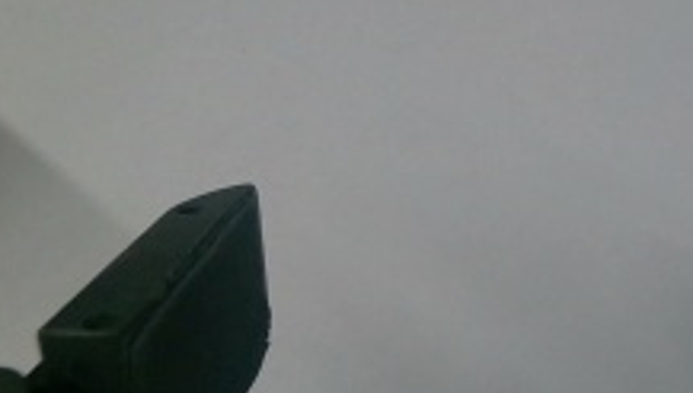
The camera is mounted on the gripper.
Query: Please tell me the depth of the surface at (340, 71) as seen from the camera. Give it in mm. Number only.
Result: 222
Query: What distance is the surface at (681, 14) from the camera at? Give it in mm. Number only.
Result: 212
Query: How far is the surface at (221, 100) from where the picture was taken? Give it in mm. Number only.
Result: 222
Query: The surface at (388, 68) — depth? Give it in mm. Number only.
Result: 219
Query: Kindly provide the distance between the surface at (388, 68) and the surface at (49, 161). Give it in mm. Number only.
Result: 103
Query: So how far away from us is the surface at (49, 161) in this picture? Give it in mm. Number only.
Result: 218
Query: Give me the direct distance from the surface at (221, 100) to the surface at (681, 14). Give it in mm. Number only.
Result: 151
